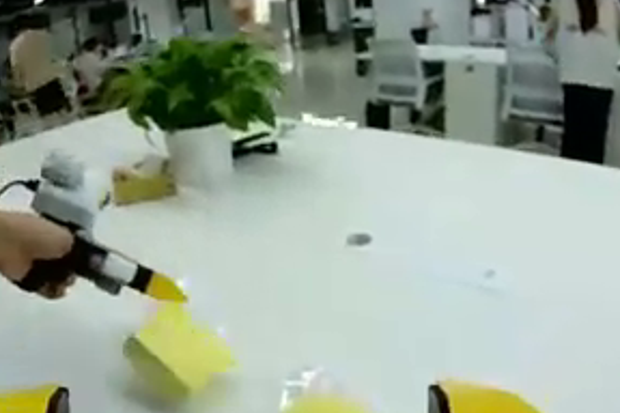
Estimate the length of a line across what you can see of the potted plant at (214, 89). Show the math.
Actual size ≈ 26.8 cm
Endpoints: (164, 133), (260, 50)
Size in pixels = √((260 - 164)² + (133 - 50)²) = 127 px
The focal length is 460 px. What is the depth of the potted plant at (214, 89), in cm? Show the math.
Depth = focal length × actual size / size in pixels = 460 × 26.8 / 127 = 97.1 cm
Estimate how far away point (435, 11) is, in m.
4.976
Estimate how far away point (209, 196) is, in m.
0.920
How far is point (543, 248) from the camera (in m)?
0.566
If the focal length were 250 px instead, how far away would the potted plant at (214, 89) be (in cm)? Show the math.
Depth = focal length × actual size / size in pixels = 250 × 26.8 / 127 = 52.8 cm
